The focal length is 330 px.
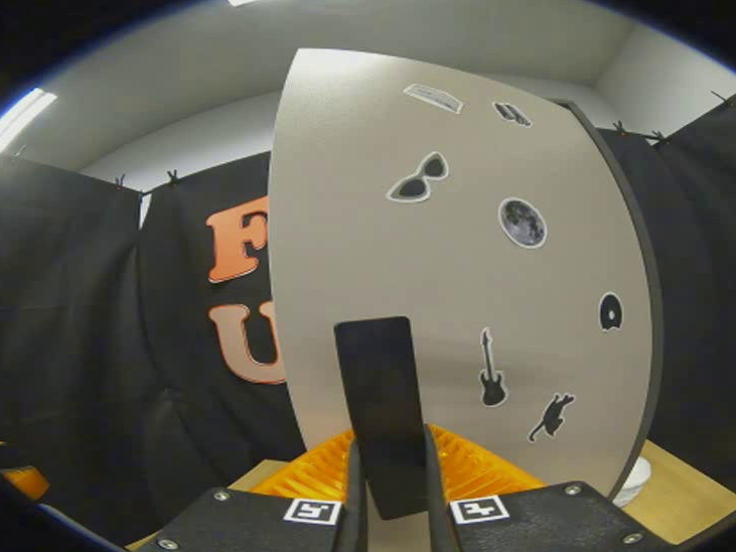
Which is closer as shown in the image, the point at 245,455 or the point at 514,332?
the point at 514,332

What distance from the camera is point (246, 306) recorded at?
0.968 m

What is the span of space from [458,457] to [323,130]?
0.199 meters

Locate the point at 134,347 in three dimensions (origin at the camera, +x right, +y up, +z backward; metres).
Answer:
(-0.772, -0.235, -0.814)

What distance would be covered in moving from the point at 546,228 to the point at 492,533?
17.9 centimetres

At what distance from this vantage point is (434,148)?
0.178 meters

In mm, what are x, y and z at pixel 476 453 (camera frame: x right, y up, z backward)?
(42, -78, -102)

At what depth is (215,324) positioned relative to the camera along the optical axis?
3.192 ft

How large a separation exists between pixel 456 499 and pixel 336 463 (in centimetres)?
4.9

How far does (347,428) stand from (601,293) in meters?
0.175

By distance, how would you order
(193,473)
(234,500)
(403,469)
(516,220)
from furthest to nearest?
(193,473) > (516,220) > (403,469) > (234,500)

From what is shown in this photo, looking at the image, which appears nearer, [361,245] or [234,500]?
[234,500]

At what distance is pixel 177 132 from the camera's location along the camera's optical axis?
1711 mm

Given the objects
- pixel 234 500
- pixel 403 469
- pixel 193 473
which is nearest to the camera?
pixel 234 500

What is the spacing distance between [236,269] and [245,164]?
49.8cm

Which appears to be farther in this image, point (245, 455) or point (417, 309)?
point (245, 455)

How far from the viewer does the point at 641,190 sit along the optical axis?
809 mm

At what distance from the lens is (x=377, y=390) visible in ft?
0.427

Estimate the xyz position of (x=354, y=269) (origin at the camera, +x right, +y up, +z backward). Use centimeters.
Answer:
(-0.6, 0.4, -15.5)

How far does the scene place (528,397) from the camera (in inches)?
5.85

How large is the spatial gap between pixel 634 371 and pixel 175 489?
1343 mm

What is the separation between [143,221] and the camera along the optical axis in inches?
43.30

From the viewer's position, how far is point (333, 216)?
6.29 inches
